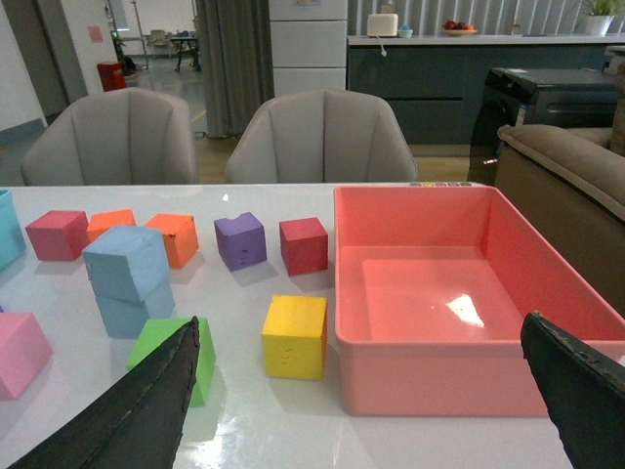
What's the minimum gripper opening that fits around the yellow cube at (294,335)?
approximately 0.062m

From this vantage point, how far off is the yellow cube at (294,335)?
approximately 0.376m

